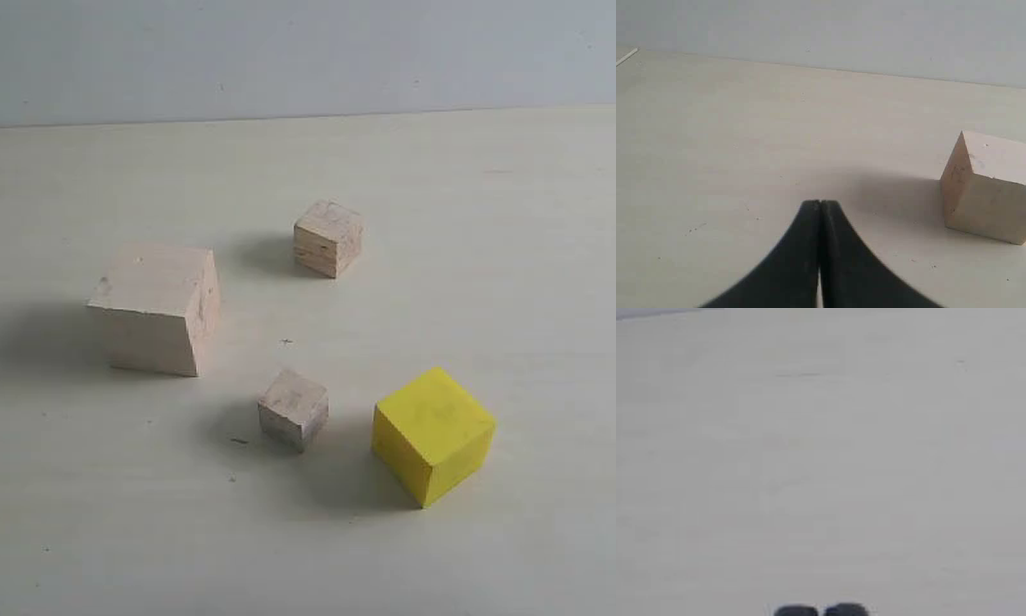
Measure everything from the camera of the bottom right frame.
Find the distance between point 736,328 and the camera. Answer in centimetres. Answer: About 65.2 centimetres.
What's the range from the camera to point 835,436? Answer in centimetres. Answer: About 49.9 centimetres from the camera.
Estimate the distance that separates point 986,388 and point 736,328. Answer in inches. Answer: Approximately 9.0 inches.
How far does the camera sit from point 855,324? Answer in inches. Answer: Approximately 25.0 inches.
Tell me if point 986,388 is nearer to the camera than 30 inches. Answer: yes
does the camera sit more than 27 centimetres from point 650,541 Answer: yes
